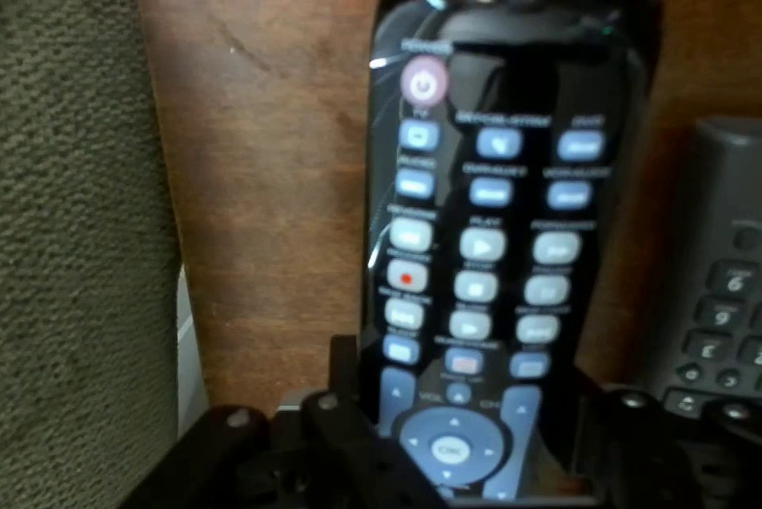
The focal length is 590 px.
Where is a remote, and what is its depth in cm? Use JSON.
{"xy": [510, 81], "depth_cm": 10.1}
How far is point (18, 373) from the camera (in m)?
0.143
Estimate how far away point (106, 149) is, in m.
0.165
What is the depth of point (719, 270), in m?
0.145
